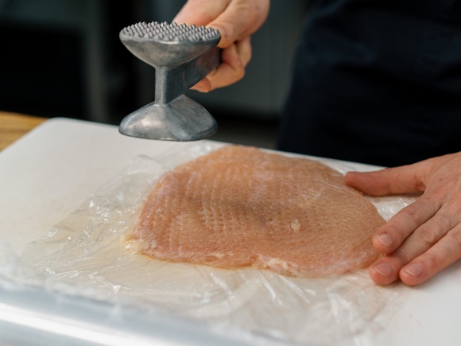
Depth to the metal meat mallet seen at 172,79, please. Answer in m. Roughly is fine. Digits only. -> 0.90
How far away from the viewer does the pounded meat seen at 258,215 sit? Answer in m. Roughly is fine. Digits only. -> 0.98
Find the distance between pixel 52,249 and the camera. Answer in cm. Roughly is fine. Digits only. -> 93
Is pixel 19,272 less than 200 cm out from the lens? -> yes
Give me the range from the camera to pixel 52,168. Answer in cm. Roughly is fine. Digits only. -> 107
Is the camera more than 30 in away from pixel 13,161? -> yes
